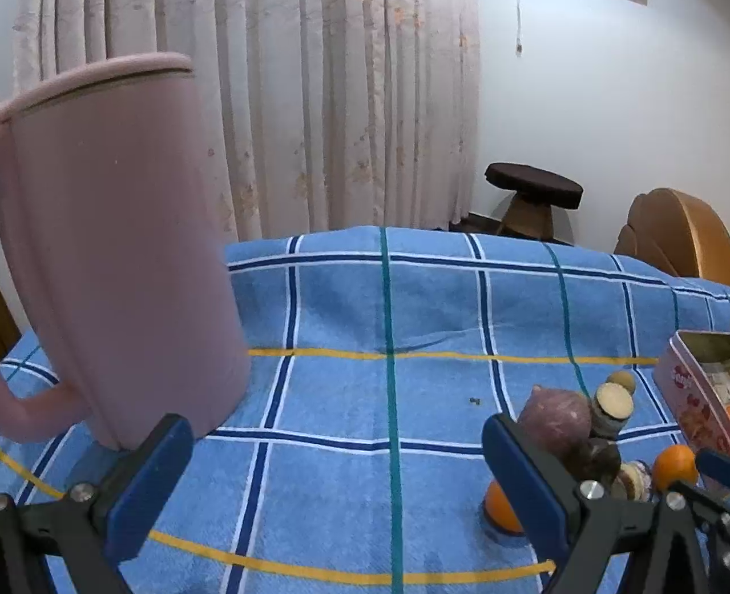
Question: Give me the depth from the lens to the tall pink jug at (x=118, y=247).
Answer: 0.125 m

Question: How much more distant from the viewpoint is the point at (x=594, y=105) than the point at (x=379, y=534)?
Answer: 1.562 m

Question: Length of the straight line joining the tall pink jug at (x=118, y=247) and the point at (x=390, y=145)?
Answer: 1.426 m

